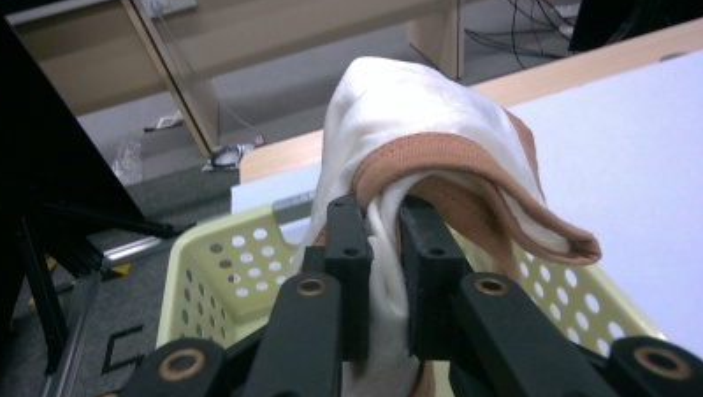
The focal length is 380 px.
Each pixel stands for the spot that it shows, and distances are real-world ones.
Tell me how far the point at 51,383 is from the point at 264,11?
134.7 cm

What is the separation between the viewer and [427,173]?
0.321 feet

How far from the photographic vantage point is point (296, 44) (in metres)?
1.545

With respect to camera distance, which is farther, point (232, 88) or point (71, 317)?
point (232, 88)

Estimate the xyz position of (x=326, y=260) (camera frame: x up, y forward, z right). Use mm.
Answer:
(-12, 75, -5)

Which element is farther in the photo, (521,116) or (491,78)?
(491,78)

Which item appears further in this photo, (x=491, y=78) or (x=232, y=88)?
(x=232, y=88)

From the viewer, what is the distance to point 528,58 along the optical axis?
6.016 feet

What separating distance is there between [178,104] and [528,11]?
186.8cm

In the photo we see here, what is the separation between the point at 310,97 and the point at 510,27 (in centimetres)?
117.3

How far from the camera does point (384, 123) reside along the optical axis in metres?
0.106

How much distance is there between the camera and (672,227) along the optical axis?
0.903ft

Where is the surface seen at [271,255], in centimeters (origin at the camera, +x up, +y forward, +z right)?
(-3.9, 26.2, -5.5)

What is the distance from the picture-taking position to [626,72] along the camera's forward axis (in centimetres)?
43.1

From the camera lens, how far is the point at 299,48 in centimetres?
156.1

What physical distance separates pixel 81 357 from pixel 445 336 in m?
1.319

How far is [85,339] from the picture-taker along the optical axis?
109.6 cm

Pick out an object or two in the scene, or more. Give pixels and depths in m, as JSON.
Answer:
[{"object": "fabric", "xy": [429, 139], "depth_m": 0.097}]
